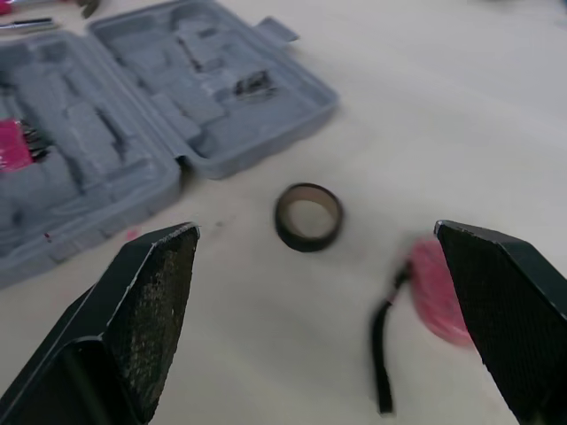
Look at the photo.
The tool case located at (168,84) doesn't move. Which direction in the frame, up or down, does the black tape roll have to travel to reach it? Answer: up
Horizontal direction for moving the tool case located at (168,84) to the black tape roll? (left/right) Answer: right
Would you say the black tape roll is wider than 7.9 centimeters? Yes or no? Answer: no
